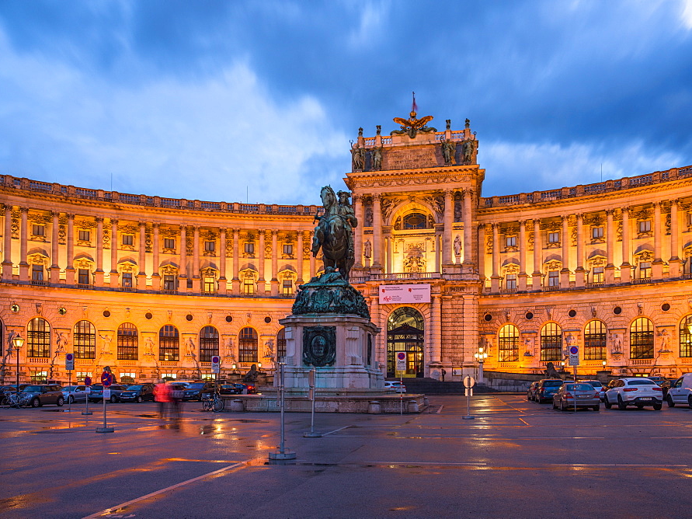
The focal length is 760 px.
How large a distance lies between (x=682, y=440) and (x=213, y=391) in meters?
38.0

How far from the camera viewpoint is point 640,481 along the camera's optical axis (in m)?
12.7

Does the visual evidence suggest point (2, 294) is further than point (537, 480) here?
Yes

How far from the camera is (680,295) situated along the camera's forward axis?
70.5 m

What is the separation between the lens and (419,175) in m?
79.6

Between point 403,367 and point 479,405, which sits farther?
point 479,405

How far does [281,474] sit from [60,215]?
7124cm

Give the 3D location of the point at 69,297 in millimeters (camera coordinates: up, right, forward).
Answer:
(-3872, -27847, 76612)

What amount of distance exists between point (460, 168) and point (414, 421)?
175 ft

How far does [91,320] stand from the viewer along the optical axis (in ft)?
254

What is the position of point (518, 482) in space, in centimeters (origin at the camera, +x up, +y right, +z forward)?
(-375, 290, 1281)

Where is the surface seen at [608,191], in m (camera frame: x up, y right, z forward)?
(6.91, 26.70, 77.39)

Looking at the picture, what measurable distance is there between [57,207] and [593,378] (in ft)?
182

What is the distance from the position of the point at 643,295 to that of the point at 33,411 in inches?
2204

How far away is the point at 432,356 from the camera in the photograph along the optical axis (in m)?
75.2

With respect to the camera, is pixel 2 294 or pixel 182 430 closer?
pixel 182 430

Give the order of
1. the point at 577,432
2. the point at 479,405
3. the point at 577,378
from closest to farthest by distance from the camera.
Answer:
the point at 577,432 → the point at 479,405 → the point at 577,378

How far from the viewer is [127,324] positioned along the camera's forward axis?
79.7 metres

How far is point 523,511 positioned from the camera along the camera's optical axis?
10.4 metres

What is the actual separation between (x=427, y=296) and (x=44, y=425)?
51.1m

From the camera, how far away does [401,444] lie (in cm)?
1902

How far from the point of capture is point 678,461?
15.2 metres

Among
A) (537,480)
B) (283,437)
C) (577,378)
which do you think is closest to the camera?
(537,480)
